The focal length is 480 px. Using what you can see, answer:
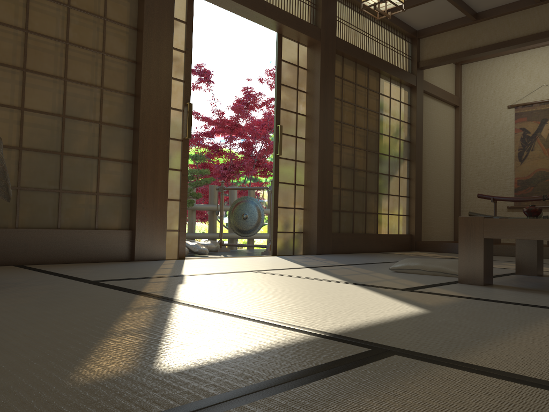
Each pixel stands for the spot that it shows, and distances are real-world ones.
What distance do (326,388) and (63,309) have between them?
99 centimetres

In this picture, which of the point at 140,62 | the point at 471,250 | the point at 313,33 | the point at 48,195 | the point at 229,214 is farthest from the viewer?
the point at 229,214

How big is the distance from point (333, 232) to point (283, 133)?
1232 mm

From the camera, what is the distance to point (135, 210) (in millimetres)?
3444

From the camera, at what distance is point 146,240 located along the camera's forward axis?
11.5ft

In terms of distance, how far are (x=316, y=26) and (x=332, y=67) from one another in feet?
1.50

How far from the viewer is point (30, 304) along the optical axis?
60.2 inches

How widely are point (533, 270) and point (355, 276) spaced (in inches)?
47.8

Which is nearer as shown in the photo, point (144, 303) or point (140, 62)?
point (144, 303)

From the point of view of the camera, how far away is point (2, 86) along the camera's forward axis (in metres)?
2.91

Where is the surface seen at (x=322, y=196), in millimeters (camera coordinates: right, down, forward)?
(500, -98, 4958)

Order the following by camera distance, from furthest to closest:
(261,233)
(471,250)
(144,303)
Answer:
1. (261,233)
2. (471,250)
3. (144,303)

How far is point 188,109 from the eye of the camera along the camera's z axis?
156 inches

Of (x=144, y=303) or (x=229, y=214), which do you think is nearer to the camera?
(x=144, y=303)

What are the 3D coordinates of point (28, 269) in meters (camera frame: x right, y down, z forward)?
(-1.36, 0.35, 2.63)

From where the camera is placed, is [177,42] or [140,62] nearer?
[140,62]

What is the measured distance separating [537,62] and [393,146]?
8.43 ft

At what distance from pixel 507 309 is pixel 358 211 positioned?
154 inches

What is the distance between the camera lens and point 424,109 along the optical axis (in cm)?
673

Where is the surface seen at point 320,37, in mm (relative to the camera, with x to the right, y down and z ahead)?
(480, -1765, 4976)

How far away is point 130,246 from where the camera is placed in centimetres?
345

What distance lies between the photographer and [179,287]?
6.66 feet

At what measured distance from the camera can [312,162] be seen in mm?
4975
